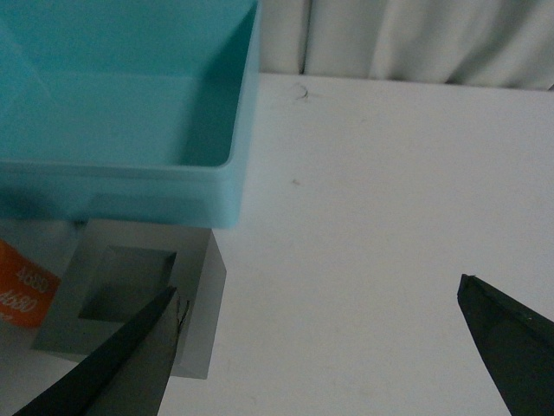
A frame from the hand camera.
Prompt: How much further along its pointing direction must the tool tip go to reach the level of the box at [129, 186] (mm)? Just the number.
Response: 163

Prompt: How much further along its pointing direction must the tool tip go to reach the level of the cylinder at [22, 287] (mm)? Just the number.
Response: 109

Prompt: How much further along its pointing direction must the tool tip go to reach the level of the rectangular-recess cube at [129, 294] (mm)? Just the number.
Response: 95

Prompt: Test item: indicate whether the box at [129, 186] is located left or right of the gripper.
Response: left

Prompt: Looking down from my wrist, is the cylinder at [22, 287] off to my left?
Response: Yes

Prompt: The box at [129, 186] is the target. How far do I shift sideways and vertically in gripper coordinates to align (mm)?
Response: 123 left, 46 down

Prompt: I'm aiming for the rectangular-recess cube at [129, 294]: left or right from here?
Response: left

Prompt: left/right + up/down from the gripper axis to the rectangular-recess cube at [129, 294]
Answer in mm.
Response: 107 left, 92 down

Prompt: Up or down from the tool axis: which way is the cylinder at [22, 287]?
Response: down

